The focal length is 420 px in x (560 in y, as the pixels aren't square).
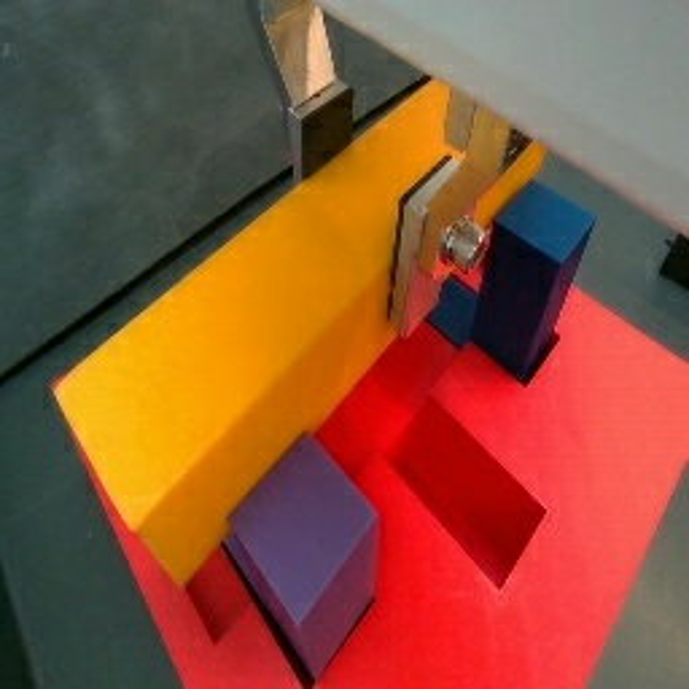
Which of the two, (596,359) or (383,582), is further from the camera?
(596,359)

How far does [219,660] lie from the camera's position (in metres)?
0.147

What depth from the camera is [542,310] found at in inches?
6.77

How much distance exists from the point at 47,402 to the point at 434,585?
26.0 cm

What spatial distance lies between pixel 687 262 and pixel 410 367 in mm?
223

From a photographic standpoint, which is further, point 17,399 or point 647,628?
point 17,399

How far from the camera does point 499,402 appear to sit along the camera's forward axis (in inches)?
7.67

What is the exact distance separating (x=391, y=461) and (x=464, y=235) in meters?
0.124

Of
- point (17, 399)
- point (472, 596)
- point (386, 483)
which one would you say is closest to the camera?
point (472, 596)

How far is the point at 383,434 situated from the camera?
20.1cm

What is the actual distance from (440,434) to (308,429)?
0.096 metres

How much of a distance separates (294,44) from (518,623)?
16.1 centimetres

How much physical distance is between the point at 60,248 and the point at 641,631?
0.385 meters

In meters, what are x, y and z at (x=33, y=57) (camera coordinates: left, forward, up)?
(0.211, 0.292, 0.152)

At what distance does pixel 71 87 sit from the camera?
0.991 feet

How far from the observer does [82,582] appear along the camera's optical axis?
0.216 metres

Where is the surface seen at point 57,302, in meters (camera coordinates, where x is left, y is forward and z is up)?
(0.199, 0.298, 0.024)

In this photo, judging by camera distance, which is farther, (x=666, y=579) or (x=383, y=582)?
(x=666, y=579)

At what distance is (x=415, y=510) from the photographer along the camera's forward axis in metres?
0.171

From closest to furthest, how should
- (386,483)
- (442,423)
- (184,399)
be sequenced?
(184,399)
(386,483)
(442,423)

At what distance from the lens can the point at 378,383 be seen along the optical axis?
215mm

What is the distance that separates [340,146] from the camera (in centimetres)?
14.0

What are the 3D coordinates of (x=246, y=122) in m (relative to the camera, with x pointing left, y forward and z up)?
(0.078, 0.365, 0.147)
